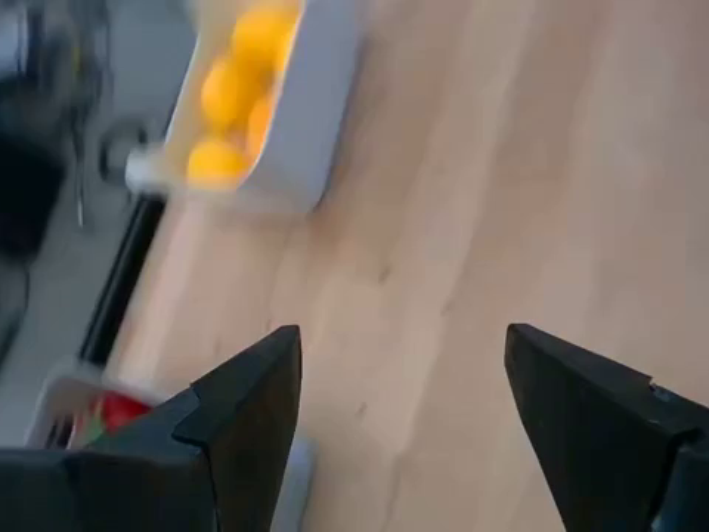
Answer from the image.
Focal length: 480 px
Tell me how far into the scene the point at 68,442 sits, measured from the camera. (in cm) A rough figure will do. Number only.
36

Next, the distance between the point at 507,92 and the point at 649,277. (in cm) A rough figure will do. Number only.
15

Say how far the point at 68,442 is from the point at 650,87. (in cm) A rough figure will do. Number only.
46

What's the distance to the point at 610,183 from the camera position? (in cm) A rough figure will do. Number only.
27

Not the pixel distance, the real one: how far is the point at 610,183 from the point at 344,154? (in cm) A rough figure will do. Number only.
19

